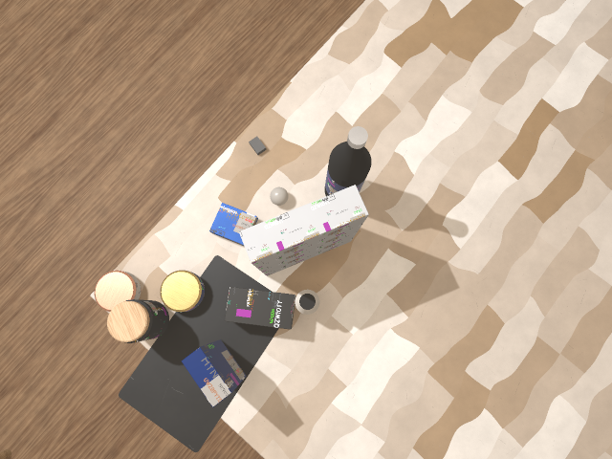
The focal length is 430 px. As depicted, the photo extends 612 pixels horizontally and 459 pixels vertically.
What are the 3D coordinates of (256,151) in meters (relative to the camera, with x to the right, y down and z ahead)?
(-0.109, -0.173, 0.946)

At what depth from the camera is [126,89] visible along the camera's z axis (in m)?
1.74

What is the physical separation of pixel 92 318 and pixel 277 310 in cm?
105.6

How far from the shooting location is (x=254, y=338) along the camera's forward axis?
88.6cm

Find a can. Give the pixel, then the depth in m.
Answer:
(116,289), 0.870 m

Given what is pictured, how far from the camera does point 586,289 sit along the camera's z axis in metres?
0.91

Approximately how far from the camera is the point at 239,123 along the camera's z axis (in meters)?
1.71

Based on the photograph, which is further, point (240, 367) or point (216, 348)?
point (240, 367)

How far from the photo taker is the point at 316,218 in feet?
2.15

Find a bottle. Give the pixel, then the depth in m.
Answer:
[307,301], 0.789 m

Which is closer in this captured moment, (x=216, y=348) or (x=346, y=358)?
(x=216, y=348)

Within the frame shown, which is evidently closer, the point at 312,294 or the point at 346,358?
the point at 312,294

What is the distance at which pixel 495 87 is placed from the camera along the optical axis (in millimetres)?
990

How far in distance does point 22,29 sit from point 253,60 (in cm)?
98.2

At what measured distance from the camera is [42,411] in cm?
151.2

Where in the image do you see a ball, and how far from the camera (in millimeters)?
(278, 196), 901 millimeters

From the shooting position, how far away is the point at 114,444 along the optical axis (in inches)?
58.76

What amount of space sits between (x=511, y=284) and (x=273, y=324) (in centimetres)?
50.9

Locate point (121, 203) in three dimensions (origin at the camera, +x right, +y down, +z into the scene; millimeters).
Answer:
(-712, -102, 1650)

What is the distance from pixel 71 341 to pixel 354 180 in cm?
133.3
